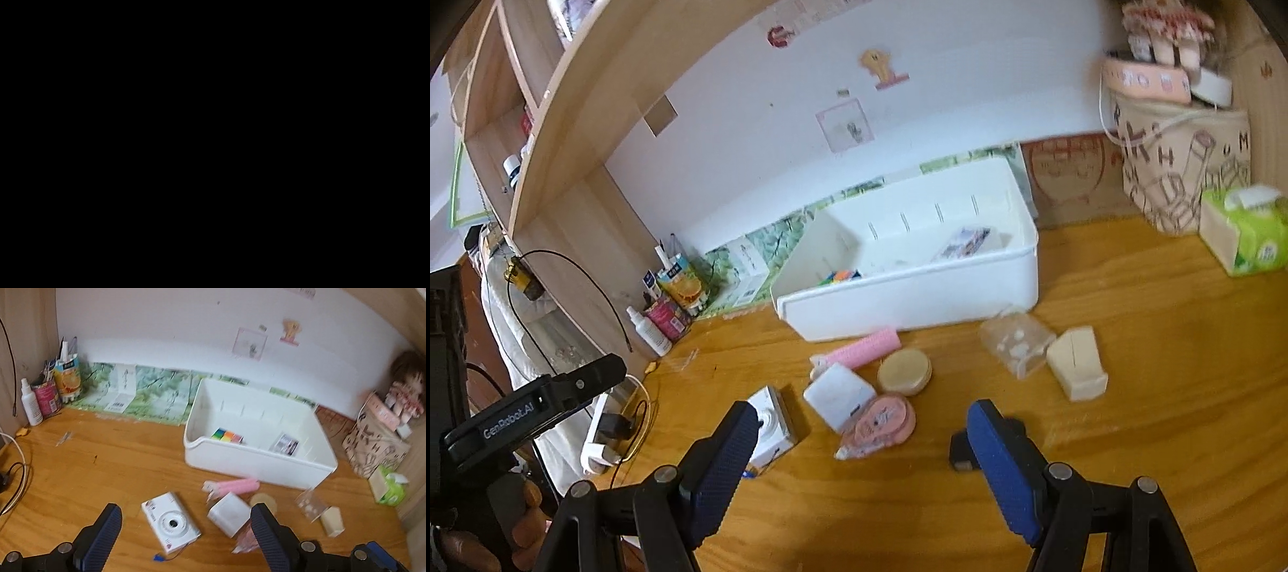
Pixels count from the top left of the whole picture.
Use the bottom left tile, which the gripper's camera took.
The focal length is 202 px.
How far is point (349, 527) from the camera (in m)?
0.305
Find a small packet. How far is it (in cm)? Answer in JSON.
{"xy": [288, 441], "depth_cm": 42.4}
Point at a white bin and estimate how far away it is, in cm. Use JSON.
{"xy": [259, 459], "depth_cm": 33.4}
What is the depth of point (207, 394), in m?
0.519
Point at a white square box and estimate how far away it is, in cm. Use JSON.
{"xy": [229, 514], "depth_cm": 29.2}
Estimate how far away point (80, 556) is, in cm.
6.5
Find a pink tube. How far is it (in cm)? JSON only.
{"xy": [235, 486], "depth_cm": 34.1}
